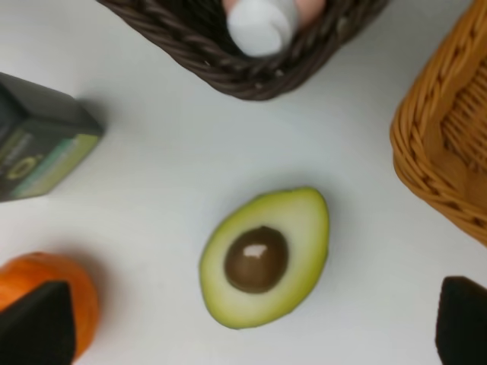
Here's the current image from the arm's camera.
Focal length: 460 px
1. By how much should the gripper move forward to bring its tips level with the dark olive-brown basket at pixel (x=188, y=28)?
11.7cm
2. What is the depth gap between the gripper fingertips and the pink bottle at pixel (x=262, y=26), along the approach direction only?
11.2cm
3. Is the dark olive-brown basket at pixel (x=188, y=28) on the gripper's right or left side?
Left
